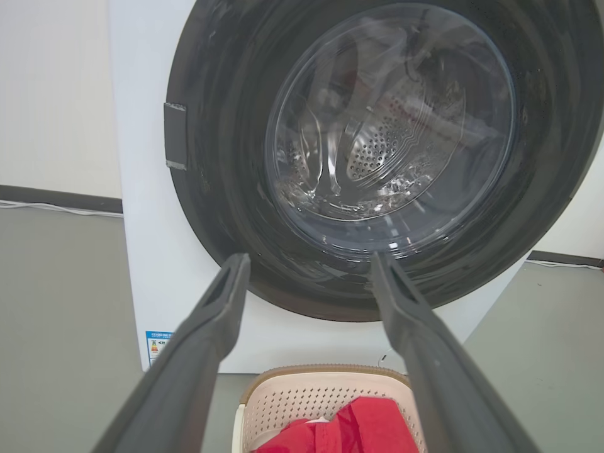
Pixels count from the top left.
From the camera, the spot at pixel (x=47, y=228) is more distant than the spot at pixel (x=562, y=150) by 489 mm.
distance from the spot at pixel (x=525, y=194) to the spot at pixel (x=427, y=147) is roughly 132 mm
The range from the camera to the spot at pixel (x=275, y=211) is 374 mm.
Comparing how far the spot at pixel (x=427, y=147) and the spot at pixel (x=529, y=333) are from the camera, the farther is the spot at pixel (x=529, y=333).
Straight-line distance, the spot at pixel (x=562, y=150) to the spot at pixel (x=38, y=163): 1183 mm.
